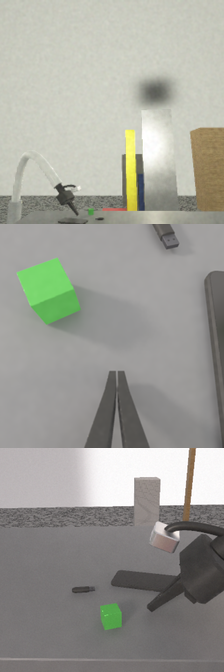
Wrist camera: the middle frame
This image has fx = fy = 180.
Hand frame: the USB stick's up/down offset from the tool axis?
9.7 cm up
Where is the block vertically relative to where my hand is pointing, in the wrist camera image?
5.6 cm up
If the end effector travels 3 cm straight along where it's pointed, does it stop short of the USB stick? (yes/no)
yes
Determine whether the block is positioned to the right of the gripper in the frame. (yes/no)
no
How much more must the gripper move forward for its fingers to be level with the block?
1.6 cm
